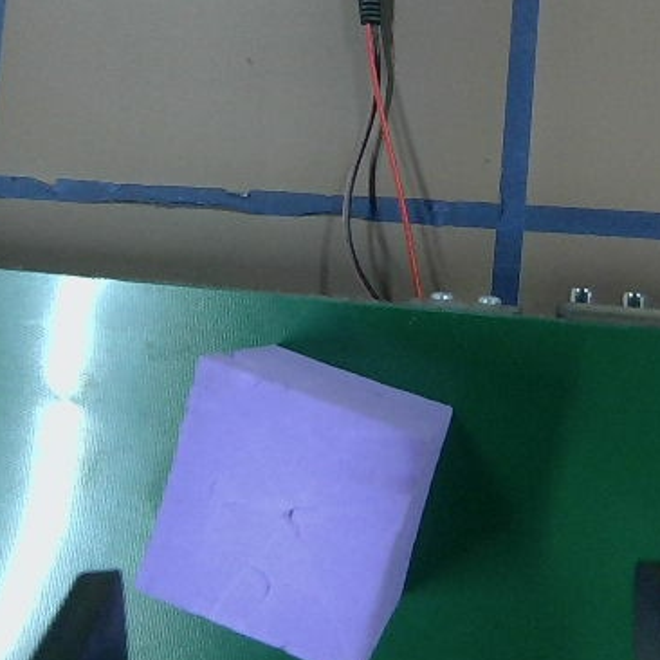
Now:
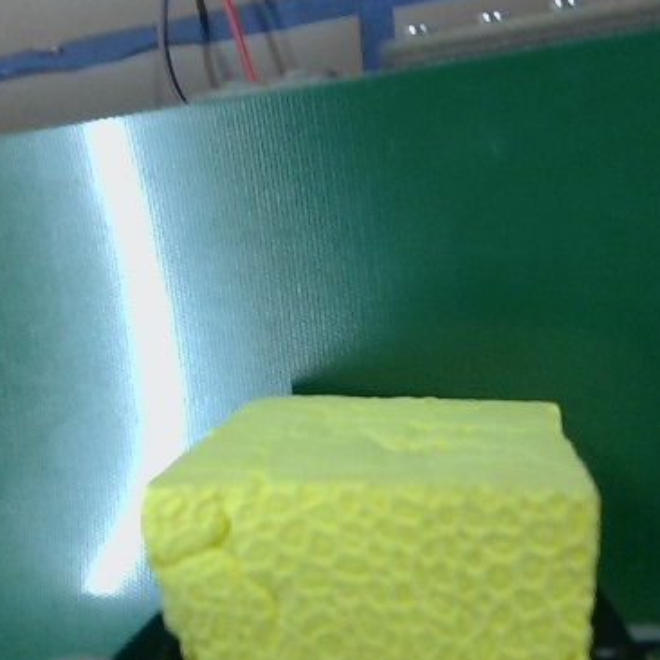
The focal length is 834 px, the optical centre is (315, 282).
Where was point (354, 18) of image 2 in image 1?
[492, 231]
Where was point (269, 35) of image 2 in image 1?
[423, 227]
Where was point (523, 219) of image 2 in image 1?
[638, 437]
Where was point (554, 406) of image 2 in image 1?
hidden
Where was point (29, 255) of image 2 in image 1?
hidden
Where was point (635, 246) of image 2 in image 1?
out of view
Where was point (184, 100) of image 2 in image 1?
[346, 259]
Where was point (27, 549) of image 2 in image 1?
hidden
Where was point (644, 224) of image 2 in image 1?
out of view
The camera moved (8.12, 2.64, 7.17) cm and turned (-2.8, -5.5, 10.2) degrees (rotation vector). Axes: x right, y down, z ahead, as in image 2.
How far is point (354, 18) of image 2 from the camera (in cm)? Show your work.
Match in image 1: (492, 231)
Lens distortion: small
Corrected for the turn = (492, 231) rotated by (2.8, 5.5, -10.2) degrees = (562, 150)
Disparity in x = 562 - 354 = 208 px
Pixels from centre = 562 - 315 = 247 px
Depth = (focal length * move right - pixels from centre * move ahead) / disparity = (834 * 8.12 - 247 * 7.17) / 208 = (6772.08 - 1770.99) / 208 = 5001.09 / 208 = 24.0 cm
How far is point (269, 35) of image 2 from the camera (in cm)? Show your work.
Match in image 1: (423, 227)
Lens distortion: small
Corrected for the turn = (423, 227) rotated by (2.8, 5.5, -10.2) degrees = (491, 159)
Disparity in x = 491 - 269 = 222 px
Pixels from centre = 491 - 315 = 176 px
Depth = (focal length * move right - pixels from centre * move ahead) / disparity = (834 * 8.12 - 176 * 7.17) / 222 = (6772.08 - 1261.92) / 222 = 5510.16 / 222 = 24.8 cm
